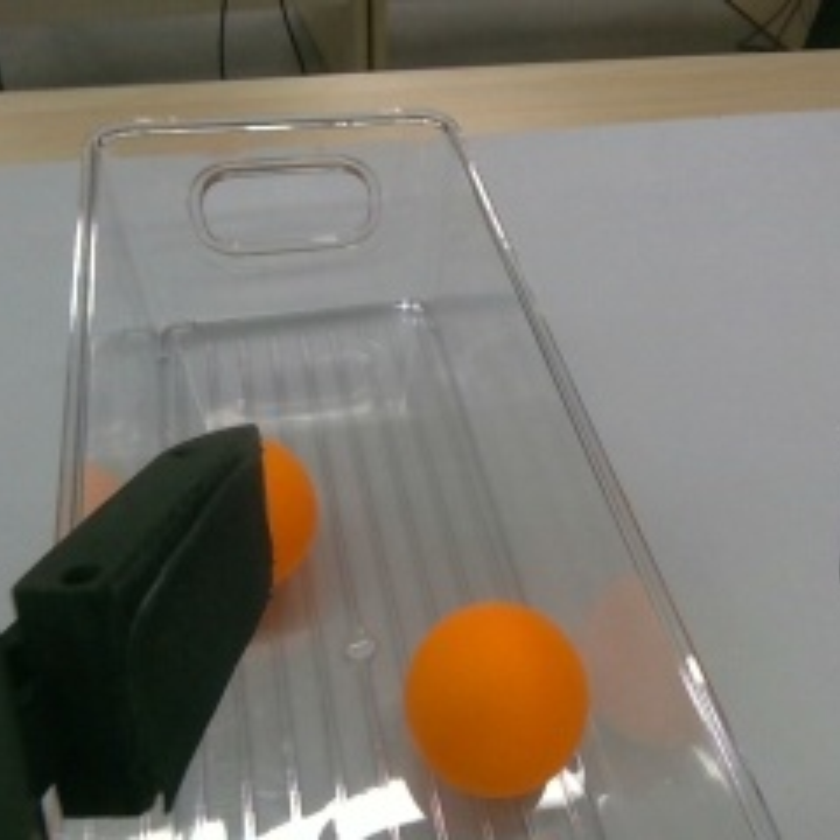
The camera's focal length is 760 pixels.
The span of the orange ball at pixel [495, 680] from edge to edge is 3.8 centimeters.
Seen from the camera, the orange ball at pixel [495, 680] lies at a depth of 15.7 centimeters.
